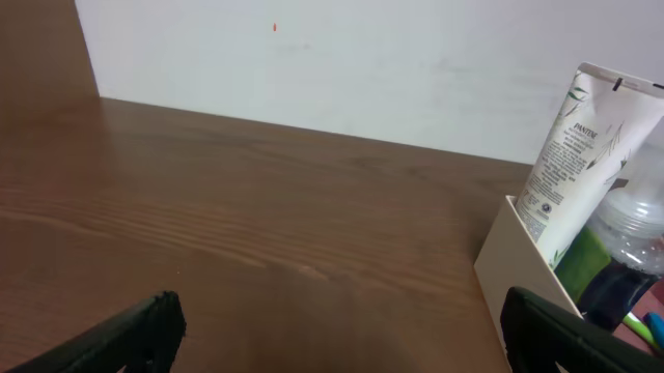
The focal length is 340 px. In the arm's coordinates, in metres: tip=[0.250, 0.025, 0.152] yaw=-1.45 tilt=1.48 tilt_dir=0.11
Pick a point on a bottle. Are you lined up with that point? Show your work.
Bottle: pixel (633, 224)
Where the gripper would land if it went straight down: below the image
Gap right in the image ≈ 0.226 m
Gap up in the image ≈ 0.131 m
Image right, in the arm's axes = (cos(yaw), sin(yaw)) = (cos(-1.45), sin(-1.45)) = (0.121, -0.993)
Image up, in the arm's axes = (-sin(yaw), cos(yaw)) = (0.993, 0.121)
Move = gap right × image right + gap up × image up = 0.226 × (0.121, -0.993) + 0.131 × (0.993, 0.121) = (0.157, -0.209) m
Goal = tip + move = (0.250, 0.025) + (0.157, -0.209) = (0.407, -0.184) m
Distance to move = √(0.157² + (-0.209)²) = 0.261 m
Lined up (within 0.02 m)? 0.261 ≥ 0.02, so no
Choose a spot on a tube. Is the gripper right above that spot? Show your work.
Tube: pixel (571, 155)
Where the gripper would land if it went straight down: below the image
Gap right in the image ≈ 0.179 m
Gap up in the image ≈ 0.160 m
Image right, in the arm's axes = (cos(yaw), sin(yaw)) = (cos(-1.45), sin(-1.45)) = (0.121, -0.993)
Image up, in the arm's axes = (-sin(yaw), cos(yaw)) = (0.993, 0.121)
Move = gap right × image right + gap up × image up = 0.179 × (0.121, -0.993) + 0.160 × (0.993, 0.121) = (0.181, -0.158) m
Goal = tip + move = (0.250, 0.025) + (0.181, -0.158) = (0.431, -0.133) m
Distance to move = √(0.181² + (-0.158)²) = 0.240 m
Lined up (within 0.02 m)? 0.240 ≥ 0.02, so no
